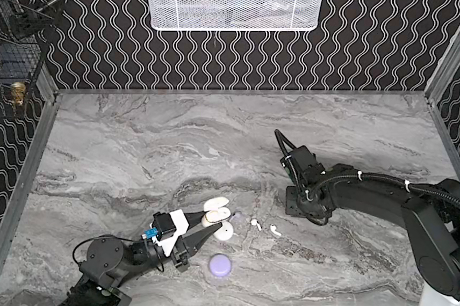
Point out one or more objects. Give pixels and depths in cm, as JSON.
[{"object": "brass fitting in basket", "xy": [17, 88], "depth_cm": 82.6}, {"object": "purple round disc", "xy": [220, 264], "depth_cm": 88.5}]
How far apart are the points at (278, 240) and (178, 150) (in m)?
0.363
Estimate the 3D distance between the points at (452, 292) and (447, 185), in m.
0.136
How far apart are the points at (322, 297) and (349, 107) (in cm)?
57.6
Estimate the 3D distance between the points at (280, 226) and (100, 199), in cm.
45.0
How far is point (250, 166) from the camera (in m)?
1.059
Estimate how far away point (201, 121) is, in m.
1.159
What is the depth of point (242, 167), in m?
1.060
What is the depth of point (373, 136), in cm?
112.8
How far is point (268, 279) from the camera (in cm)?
88.0
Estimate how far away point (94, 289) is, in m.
0.661
